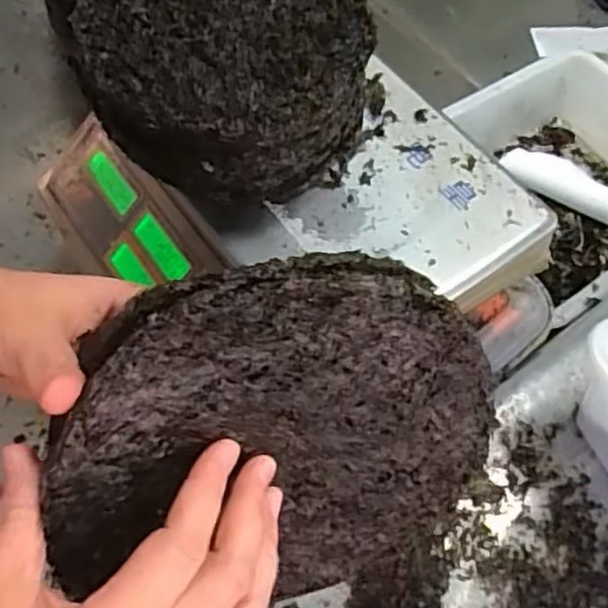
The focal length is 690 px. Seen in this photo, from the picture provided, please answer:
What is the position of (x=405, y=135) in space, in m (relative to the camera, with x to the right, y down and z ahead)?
(0.085, -0.141, 0.573)

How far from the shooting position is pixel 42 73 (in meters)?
0.94

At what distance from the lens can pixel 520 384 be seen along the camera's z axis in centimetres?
59.8

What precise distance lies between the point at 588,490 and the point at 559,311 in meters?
0.20

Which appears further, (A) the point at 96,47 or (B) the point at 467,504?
(B) the point at 467,504

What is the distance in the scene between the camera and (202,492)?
280 mm

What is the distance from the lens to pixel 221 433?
29.7cm

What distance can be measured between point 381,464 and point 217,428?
8.8 cm

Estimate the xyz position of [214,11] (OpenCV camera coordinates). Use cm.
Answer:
(-6.7, -21.9, 51.0)

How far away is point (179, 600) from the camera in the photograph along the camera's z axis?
0.26 metres

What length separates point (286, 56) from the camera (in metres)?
0.49

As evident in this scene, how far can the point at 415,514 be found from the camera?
36.6 centimetres

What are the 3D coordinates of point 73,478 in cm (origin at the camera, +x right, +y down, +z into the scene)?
(-9.1, 6.8, 27.6)

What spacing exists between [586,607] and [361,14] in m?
0.46

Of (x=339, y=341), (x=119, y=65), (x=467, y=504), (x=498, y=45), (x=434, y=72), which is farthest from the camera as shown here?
(x=498, y=45)

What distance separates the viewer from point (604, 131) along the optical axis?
909mm

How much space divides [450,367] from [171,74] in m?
0.29

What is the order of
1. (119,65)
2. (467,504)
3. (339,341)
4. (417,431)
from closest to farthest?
(339,341) < (417,431) < (119,65) < (467,504)

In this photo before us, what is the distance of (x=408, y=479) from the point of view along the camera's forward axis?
0.35 meters

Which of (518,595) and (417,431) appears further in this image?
(518,595)

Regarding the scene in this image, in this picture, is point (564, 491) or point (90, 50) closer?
point (90, 50)

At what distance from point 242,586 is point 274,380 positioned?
0.08 meters

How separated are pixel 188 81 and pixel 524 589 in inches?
16.80
